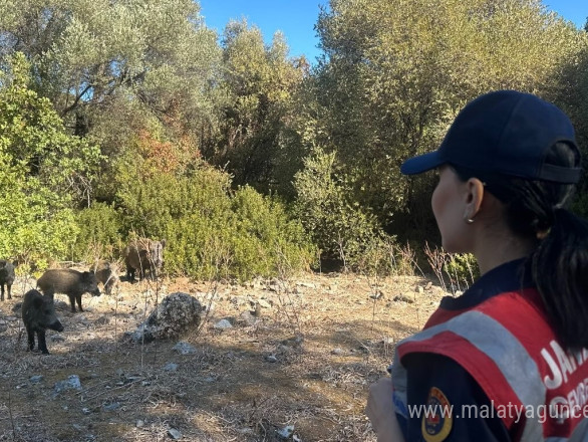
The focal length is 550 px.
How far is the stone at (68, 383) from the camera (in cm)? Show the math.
Endpoints: (55, 385), (81, 383)
Real size ~ 21.6 cm
Size in the image = sqrt((81 - 55)**2 + (385 - 383)**2) = 26 px
Depth = focal length * real size / size in the image = 550 * 21.6 / 26 = 456.9 cm
